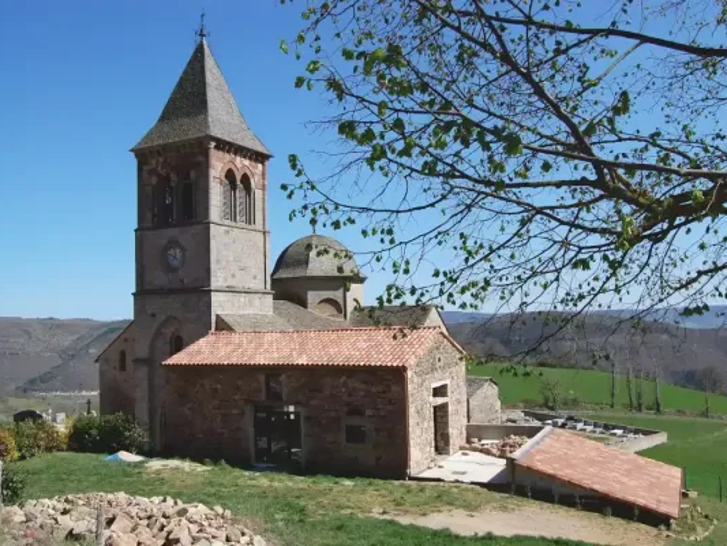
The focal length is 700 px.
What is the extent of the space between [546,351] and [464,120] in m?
2.38

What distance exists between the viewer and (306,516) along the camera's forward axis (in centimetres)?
1478

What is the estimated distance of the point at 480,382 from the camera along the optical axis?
32.9 metres

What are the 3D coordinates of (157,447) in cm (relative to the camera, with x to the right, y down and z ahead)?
(-784, 662, 2673)

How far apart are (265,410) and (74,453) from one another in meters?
7.54

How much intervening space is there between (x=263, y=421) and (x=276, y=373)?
5.97 feet

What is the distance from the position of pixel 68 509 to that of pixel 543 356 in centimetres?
977

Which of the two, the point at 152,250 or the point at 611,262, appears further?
the point at 152,250

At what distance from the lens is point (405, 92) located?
5540 mm

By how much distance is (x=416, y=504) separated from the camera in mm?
16755

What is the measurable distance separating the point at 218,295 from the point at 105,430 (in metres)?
6.48

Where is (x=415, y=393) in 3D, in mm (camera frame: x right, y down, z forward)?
(1579, 3679, 21331)

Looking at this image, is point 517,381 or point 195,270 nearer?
point 195,270

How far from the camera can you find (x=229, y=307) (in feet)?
91.4

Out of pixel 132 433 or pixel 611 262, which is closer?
pixel 611 262

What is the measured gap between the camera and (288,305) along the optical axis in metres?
33.2

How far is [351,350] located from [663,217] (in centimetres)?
1739

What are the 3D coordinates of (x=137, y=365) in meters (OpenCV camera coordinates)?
(-9.12, 3.71, 28.28)

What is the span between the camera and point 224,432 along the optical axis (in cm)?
2356

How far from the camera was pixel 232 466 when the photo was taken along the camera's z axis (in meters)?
22.7

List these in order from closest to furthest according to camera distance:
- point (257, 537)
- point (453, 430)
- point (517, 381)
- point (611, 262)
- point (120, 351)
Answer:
point (611, 262) < point (257, 537) < point (453, 430) < point (120, 351) < point (517, 381)

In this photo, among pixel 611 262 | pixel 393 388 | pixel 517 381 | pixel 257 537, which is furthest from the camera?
pixel 517 381

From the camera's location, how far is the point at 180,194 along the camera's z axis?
2843 centimetres
